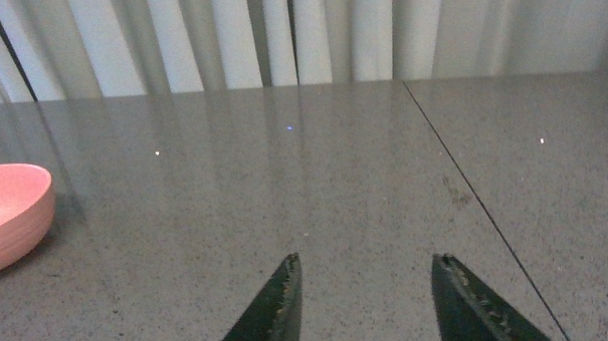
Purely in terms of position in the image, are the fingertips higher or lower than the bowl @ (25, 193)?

Lower.

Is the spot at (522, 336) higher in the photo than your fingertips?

No.

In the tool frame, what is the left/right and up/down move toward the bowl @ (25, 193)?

Left 29cm, then down 14cm.

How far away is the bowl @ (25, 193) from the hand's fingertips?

About 40cm.

